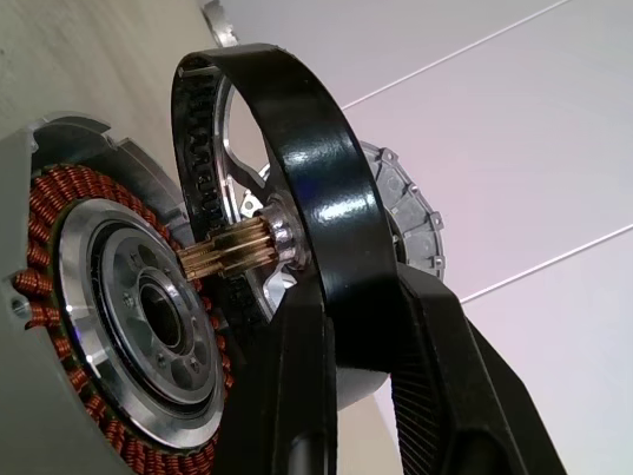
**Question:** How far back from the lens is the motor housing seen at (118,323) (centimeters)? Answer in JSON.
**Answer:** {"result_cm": 9.7}

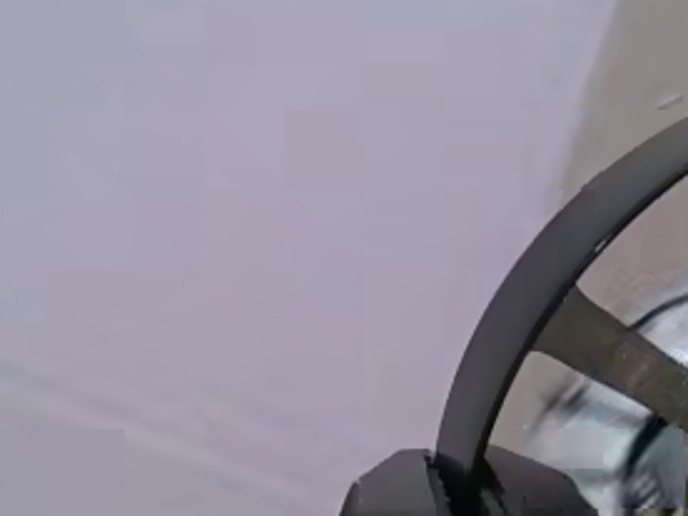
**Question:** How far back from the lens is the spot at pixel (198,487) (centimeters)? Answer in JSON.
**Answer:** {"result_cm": 61.7}

